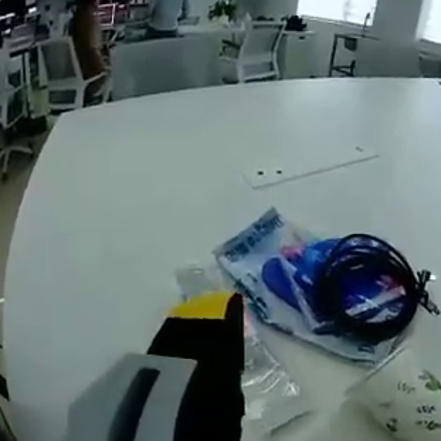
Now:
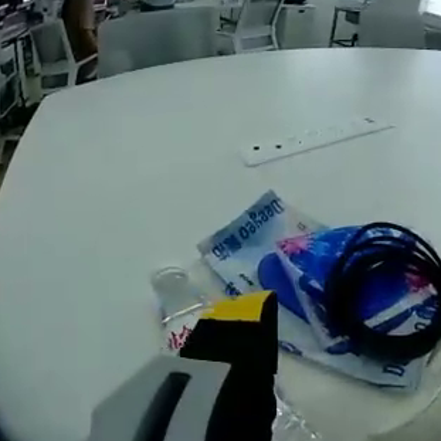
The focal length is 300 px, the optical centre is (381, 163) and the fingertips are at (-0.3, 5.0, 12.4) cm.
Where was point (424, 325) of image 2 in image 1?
[393, 316]
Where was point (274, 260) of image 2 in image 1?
[275, 263]
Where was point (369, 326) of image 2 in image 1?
[349, 315]
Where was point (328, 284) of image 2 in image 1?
[316, 281]
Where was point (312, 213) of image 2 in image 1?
[308, 227]
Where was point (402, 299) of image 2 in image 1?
[376, 296]
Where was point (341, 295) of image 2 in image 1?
[325, 290]
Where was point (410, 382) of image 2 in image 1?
[378, 358]
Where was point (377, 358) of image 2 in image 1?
[353, 339]
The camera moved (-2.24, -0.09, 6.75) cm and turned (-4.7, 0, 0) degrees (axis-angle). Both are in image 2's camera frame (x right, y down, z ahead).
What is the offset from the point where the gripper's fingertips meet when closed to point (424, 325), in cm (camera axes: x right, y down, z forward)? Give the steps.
In image 1: (393, 316)
Lens distortion: large, but it has little effect on this depth
Corrected for the turn = (393, 316) rotated by (4.7, 0, 0) degrees = (393, 286)
Parallax in y = 286 − 325 = -39 px
Pixels from centre = 286 − 163 = 123 px
Depth = (focal length × move down − pixels from centre × move ahead) / parallax = (300 × (-0.09) − 123 × 6.75) / (-39) = (-27 − 830.25) / (-39) = -857.25 / (-39) = 22.0 cm
Right of the camera ≈ 3.6 cm
Down from the camera ≈ 13.4 cm
Offset = (right, down, depth) − fingertips = (3.6, 13.4, 22.0) − (-0.3, 5.0, 12.4) = (3.9, 8.4, 9.6) cm
Between the fingers? no
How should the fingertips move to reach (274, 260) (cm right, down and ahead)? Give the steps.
In image 1: (275, 263)
Lens distortion: too large to triangulate
Depth ≈ 24.5 cm
Right of the camera ≈ -9.5 cm
Down from the camera ≈ 8.6 cm
Offset = (right, down, depth) − fingertips = (-9.5, 8.6, 24.5) − (-0.3, 5.0, 12.4) = (-9.2, 3.6, 12.1) cm
Between the fingers? no
